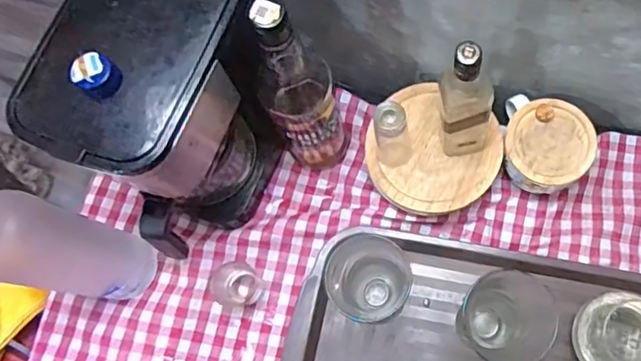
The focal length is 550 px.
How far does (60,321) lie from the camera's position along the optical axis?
670 millimetres

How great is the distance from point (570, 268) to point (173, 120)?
44.1cm

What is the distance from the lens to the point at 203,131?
0.488 metres

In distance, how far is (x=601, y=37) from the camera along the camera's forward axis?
0.492 m

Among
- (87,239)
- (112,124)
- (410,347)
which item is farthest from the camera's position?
(410,347)

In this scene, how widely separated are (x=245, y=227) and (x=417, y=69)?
273 millimetres

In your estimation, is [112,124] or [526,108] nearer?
[112,124]

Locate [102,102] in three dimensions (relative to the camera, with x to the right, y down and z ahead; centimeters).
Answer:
(-16.2, -6.0, 45.0)

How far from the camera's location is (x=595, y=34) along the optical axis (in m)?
0.490

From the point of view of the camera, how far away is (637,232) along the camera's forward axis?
59.1 cm

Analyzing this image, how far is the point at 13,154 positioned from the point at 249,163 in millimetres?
1015

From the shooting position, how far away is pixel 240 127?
0.626 metres

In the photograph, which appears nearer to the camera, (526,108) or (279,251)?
(526,108)

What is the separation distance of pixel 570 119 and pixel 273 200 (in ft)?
1.163

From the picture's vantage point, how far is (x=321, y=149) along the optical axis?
2.117ft

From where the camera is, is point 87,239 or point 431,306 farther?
point 431,306

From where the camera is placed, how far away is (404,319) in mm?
613

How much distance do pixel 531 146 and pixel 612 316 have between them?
0.640 ft

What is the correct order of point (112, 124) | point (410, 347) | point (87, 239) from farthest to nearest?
point (410, 347), point (87, 239), point (112, 124)

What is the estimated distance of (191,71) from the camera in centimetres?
45.6

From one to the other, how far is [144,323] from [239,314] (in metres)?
0.103

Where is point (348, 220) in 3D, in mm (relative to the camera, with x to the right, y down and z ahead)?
(35, 46, 640)

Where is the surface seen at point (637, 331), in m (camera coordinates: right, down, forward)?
(0.324, 0.154, 0.521)
